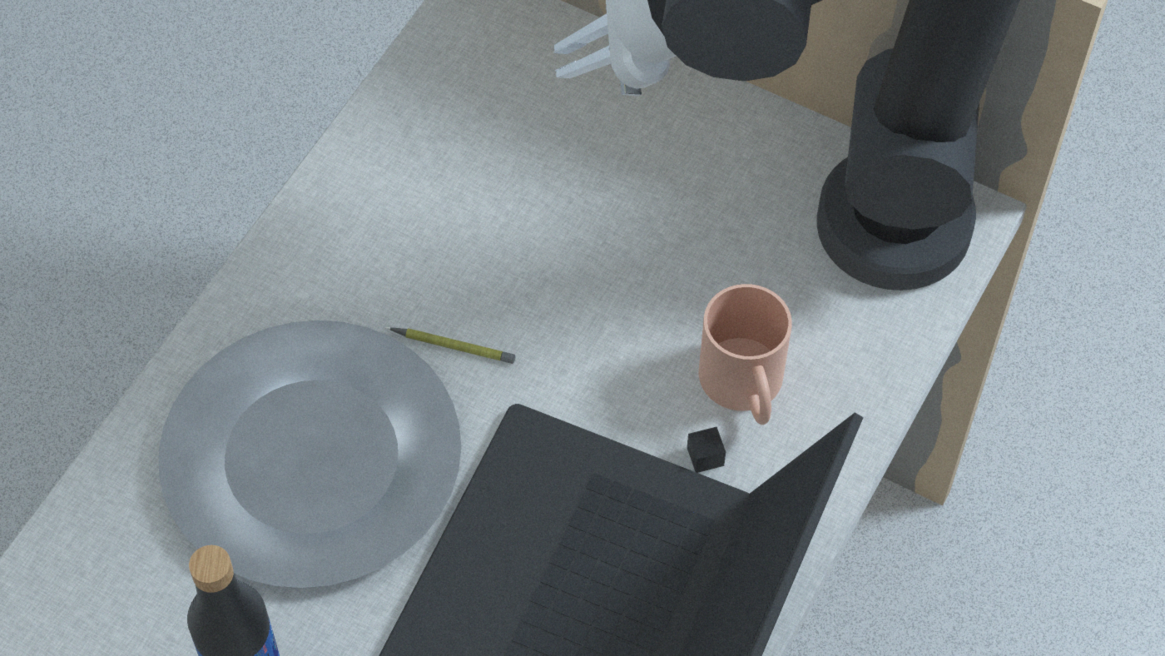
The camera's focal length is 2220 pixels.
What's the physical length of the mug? 0.1 meters.
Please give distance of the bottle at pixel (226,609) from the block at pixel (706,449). 0.5 meters.
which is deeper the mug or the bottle The mug.
